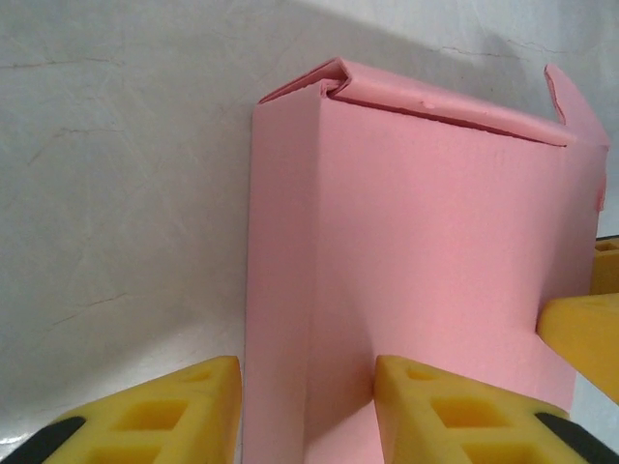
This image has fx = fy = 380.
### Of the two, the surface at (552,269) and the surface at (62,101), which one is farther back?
The surface at (552,269).

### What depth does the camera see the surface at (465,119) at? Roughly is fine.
About 100 millimetres.

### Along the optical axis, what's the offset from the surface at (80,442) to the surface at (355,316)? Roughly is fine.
About 31 millimetres.

